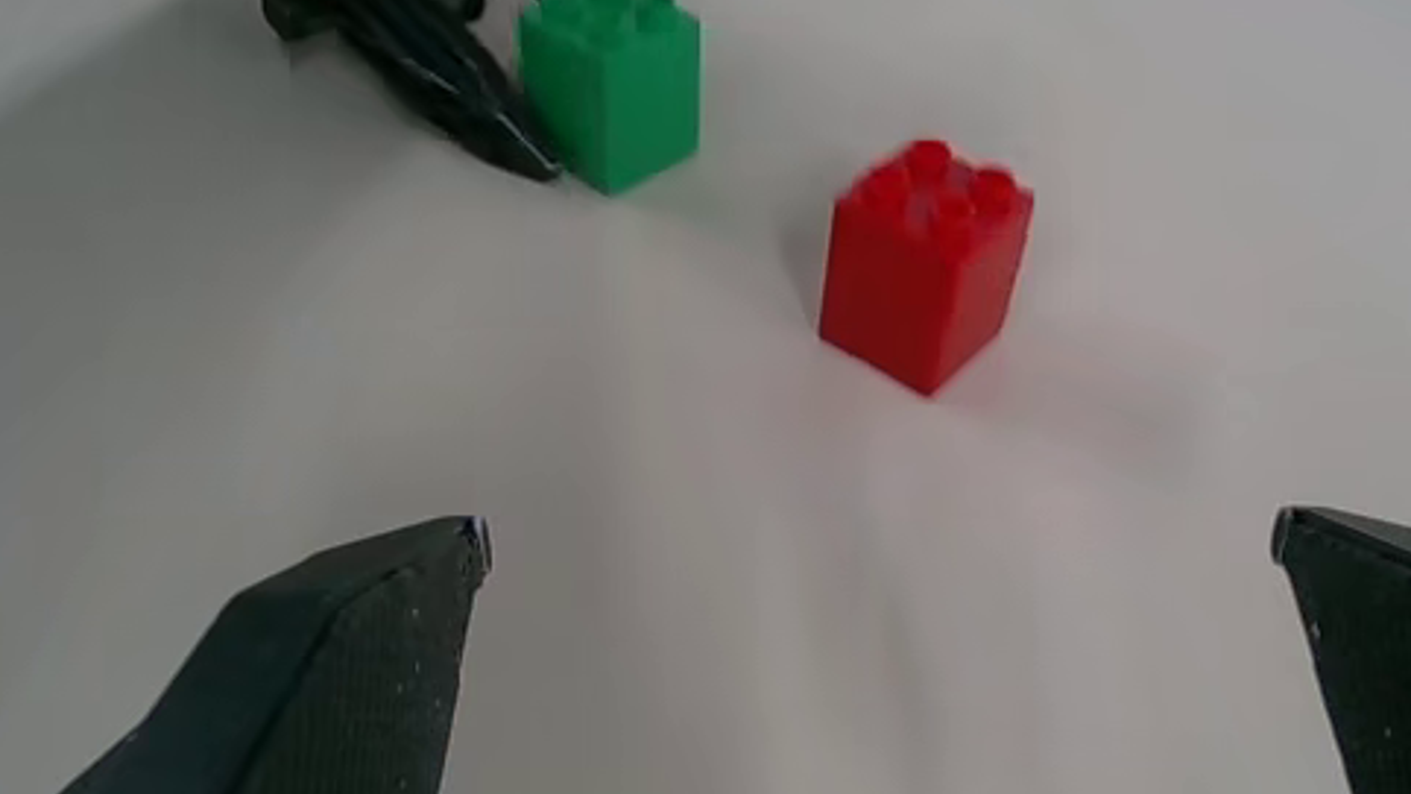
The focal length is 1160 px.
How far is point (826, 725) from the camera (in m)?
0.193
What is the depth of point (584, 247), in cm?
27.9
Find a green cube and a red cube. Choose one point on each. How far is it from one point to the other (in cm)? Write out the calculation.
Green cube: at (607, 45), depth ≈ 26.2 cm
Red cube: at (932, 227), depth ≈ 22.5 cm
Difference across the image ≈ 8.6 cm
Depth difference = 26.2 − 22.5 = 3.7 cm
Straight-line distance = √(difference across the image² + depth difference²) = √(8.6² + 3.7²) = 9.4 cm
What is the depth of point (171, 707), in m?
0.065
